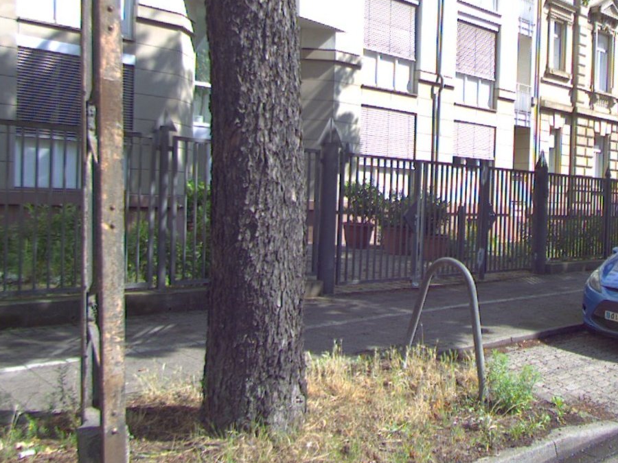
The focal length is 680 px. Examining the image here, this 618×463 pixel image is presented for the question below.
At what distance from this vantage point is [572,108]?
23.7 meters

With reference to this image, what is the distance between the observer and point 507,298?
9.60 metres

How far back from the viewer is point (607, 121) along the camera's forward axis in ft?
82.5

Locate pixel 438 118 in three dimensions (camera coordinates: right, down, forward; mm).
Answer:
(3763, -3144, 19359)

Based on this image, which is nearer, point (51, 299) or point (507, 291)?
point (51, 299)

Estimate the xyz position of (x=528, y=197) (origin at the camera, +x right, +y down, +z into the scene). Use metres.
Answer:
(4.20, -0.63, 12.65)

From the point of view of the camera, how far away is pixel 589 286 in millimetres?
7495

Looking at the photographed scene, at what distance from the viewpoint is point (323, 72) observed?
55.8 feet

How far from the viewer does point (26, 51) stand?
12.8 meters

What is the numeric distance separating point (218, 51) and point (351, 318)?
4.57 metres

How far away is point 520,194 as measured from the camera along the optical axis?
12.5 metres

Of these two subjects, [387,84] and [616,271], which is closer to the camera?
[616,271]

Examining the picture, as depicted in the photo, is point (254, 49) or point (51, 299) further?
point (51, 299)

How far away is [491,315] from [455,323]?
68 cm

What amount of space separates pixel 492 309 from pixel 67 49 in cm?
920

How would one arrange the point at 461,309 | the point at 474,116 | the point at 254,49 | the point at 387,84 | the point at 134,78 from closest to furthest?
the point at 134,78, the point at 254,49, the point at 461,309, the point at 387,84, the point at 474,116

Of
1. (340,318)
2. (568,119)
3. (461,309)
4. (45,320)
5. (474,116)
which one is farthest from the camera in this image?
(568,119)

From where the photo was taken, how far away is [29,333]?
268 inches

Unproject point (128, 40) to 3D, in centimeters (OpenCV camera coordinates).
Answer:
(-79, -83, 313)

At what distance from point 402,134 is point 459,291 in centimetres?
921

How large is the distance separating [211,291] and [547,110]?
21484mm

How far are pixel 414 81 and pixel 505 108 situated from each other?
4196mm

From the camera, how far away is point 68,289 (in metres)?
9.11
